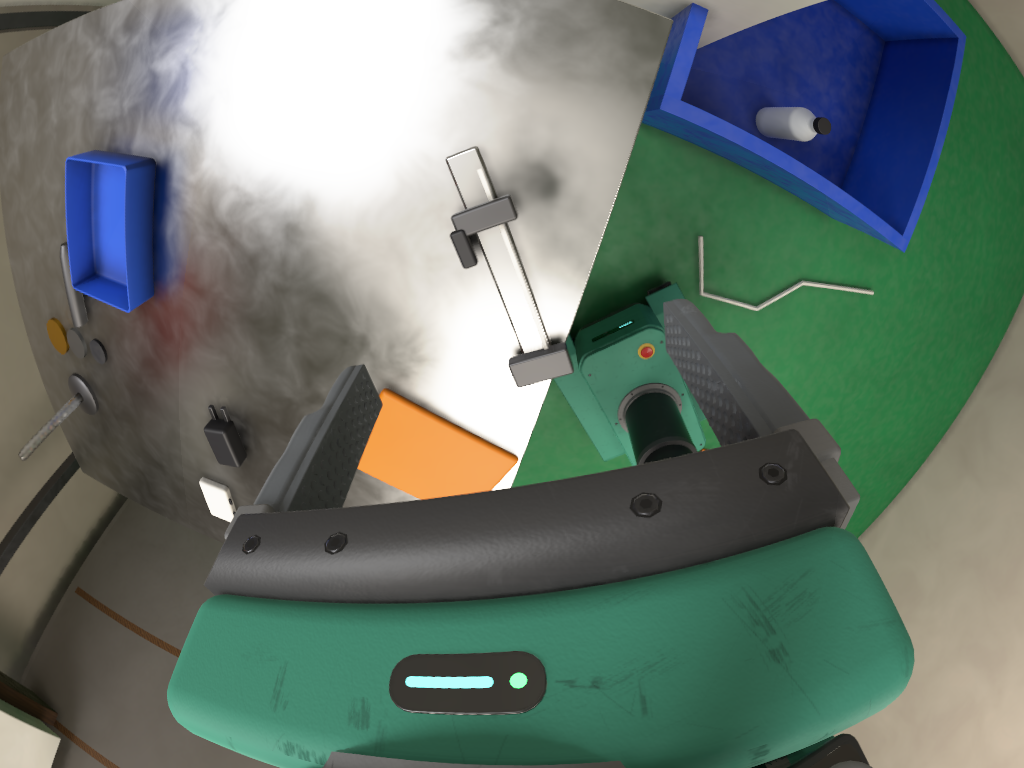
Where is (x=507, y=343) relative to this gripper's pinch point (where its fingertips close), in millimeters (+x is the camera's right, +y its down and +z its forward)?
(-5, -30, 269)

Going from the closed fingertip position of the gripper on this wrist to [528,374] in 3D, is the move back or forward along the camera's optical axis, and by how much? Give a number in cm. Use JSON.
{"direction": "forward", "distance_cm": 26.2}

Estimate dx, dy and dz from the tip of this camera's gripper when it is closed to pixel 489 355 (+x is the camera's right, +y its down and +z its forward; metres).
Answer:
(-0.023, -0.019, 0.278)

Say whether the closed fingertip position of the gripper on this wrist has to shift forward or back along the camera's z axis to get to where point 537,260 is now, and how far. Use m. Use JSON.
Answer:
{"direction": "forward", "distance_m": 0.221}

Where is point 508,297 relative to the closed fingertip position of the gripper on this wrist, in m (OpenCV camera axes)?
(-0.004, -0.070, 0.234)

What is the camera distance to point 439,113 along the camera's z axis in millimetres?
303

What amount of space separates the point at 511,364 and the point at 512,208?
150 millimetres

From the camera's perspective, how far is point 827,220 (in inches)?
41.55

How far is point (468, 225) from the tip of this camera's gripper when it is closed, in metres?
0.225

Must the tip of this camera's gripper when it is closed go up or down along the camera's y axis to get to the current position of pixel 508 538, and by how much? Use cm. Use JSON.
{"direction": "down", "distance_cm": 3.3}

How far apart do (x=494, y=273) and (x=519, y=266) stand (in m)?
0.024

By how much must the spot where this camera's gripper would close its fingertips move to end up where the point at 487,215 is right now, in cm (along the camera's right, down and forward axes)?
(-2.1, -12.9, 18.0)

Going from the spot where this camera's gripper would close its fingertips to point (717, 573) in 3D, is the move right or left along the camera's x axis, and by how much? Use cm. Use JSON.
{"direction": "right", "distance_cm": 2.5}

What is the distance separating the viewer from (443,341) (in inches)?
16.67

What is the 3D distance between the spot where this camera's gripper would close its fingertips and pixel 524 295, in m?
0.243

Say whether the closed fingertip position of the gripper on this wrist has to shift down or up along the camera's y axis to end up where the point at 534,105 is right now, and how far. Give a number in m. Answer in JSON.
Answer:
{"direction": "up", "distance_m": 0.219}

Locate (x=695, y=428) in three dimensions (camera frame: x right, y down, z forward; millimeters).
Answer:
(574, 139, 1239)

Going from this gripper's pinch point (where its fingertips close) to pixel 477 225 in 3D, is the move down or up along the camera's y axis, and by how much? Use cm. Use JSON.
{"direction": "up", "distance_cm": 12.2}

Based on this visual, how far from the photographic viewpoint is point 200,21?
228mm

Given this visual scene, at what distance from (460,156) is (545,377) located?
0.726 ft
